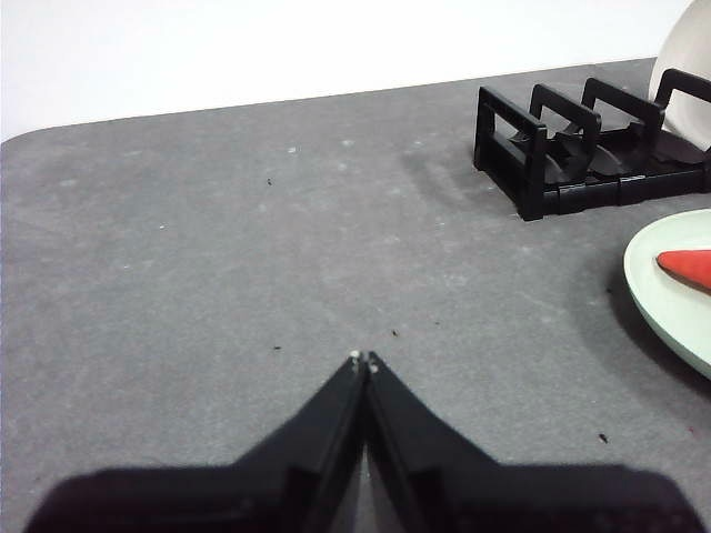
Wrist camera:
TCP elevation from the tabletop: 11.3 centimetres
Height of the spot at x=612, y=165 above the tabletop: 2.5 centimetres
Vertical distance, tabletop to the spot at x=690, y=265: 1.8 centimetres
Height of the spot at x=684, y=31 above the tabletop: 10.1 centimetres
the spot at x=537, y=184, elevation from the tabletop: 2.9 centimetres
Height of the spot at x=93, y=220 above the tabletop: 0.0 centimetres
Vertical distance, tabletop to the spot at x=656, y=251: 1.6 centimetres
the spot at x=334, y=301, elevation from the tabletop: 0.0 centimetres
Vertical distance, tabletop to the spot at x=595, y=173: 2.0 centimetres
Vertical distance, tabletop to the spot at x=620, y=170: 2.4 centimetres
